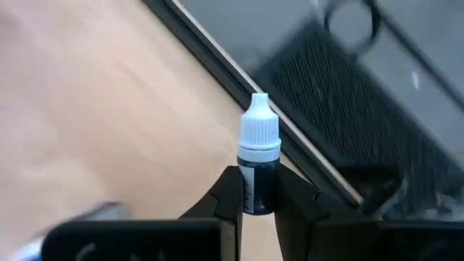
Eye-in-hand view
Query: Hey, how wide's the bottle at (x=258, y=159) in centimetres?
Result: 1.6cm
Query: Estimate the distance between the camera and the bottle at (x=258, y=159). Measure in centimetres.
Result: 8.8cm
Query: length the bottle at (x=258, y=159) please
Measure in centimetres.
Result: 4.7cm
